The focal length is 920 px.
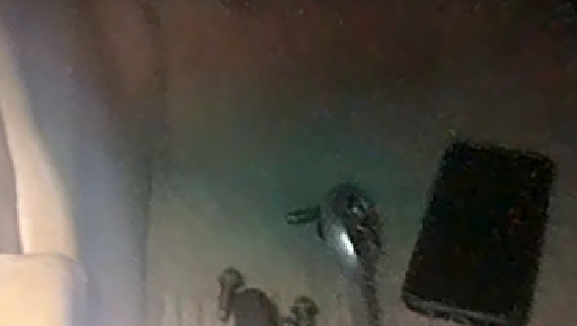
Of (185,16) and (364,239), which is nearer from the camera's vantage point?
(364,239)

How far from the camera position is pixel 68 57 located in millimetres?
598

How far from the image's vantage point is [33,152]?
0.50 meters

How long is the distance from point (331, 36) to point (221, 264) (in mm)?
199

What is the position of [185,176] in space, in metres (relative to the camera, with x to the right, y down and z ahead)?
(-0.076, 0.010, 0.681)

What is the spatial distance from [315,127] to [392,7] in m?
0.11

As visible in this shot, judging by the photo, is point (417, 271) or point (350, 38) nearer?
point (417, 271)

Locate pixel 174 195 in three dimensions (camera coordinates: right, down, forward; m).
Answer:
(-0.082, 0.023, 0.660)

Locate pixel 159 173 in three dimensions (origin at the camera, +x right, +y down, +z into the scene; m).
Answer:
(-0.094, 0.008, 0.672)

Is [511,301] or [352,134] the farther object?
[352,134]

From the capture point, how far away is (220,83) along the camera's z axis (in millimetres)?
705

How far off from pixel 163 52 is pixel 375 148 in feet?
0.58

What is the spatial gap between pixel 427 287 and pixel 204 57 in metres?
0.24

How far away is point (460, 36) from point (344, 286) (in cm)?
22.3

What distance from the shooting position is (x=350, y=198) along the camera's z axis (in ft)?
2.08

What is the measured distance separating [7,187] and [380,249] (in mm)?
257

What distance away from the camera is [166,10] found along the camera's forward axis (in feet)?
2.28

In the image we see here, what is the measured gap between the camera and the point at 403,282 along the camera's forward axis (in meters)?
0.61

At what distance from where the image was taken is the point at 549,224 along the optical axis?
641 mm

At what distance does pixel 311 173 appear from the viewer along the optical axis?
702 mm

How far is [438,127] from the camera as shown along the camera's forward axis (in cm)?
70.5
